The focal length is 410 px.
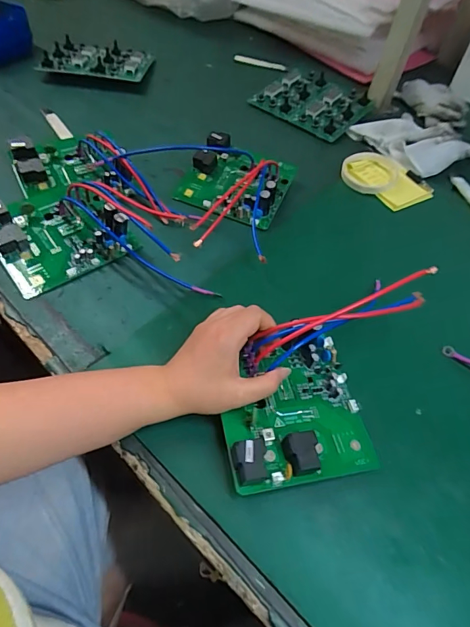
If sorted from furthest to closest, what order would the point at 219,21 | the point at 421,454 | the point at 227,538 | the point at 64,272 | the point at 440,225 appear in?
the point at 219,21 > the point at 440,225 > the point at 64,272 > the point at 421,454 > the point at 227,538

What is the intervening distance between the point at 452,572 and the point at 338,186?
51.6 cm

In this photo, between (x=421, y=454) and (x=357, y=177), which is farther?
(x=357, y=177)

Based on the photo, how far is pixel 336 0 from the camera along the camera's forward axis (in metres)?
0.86

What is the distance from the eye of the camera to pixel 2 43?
0.82m

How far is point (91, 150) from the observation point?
61.6cm

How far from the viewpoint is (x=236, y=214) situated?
58.5 centimetres

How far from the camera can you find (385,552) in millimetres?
350

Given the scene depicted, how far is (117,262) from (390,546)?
0.42 m

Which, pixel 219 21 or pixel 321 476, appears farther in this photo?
pixel 219 21

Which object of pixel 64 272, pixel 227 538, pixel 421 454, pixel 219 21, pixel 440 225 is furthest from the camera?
pixel 219 21

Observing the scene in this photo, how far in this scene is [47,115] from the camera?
718 mm

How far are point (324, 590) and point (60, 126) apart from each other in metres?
0.74

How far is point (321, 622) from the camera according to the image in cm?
32.1

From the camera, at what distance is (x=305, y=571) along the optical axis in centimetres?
33.9

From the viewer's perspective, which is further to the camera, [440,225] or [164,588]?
[164,588]

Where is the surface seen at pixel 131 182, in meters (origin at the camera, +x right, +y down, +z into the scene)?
(-0.146, -0.185, 0.573)

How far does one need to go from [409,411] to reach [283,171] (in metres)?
0.40

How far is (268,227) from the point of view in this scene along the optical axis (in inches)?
23.15

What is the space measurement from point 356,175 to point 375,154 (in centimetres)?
5.4

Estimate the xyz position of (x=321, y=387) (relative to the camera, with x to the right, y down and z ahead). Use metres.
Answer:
(0.089, 0.075, 0.425)

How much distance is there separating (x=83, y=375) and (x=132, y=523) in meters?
0.58

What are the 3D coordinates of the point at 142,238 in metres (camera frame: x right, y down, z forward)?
(-0.124, -0.101, 0.546)
